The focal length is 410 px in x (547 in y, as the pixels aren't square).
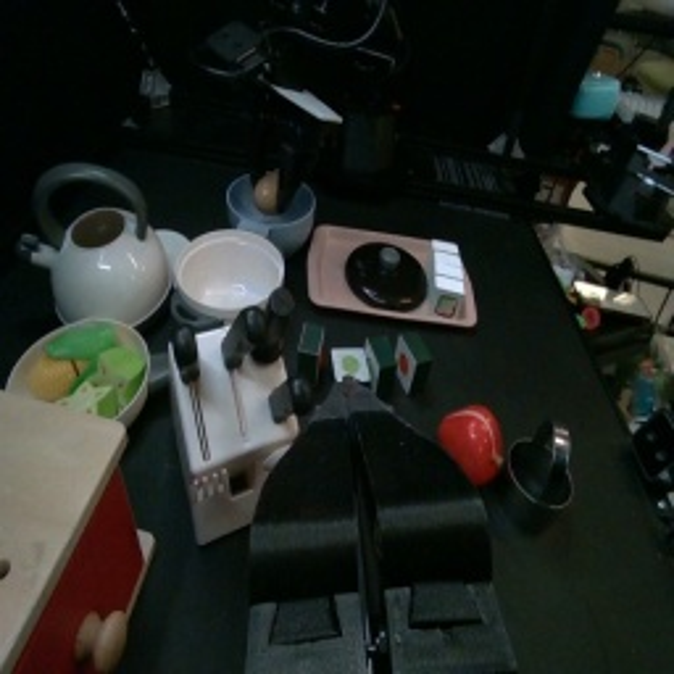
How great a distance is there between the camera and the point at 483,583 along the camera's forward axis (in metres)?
0.07

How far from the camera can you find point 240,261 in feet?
1.60

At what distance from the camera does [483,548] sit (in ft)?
0.23

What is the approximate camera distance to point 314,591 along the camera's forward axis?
0.229ft

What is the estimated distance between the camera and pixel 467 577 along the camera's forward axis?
0.07m

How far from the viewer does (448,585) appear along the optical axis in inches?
2.78

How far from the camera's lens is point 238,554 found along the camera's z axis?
0.07m

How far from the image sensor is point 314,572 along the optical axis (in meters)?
0.07

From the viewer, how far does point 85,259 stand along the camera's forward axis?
0.40m

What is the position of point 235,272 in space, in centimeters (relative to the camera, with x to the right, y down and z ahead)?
(-12.1, -6.0, 48.8)
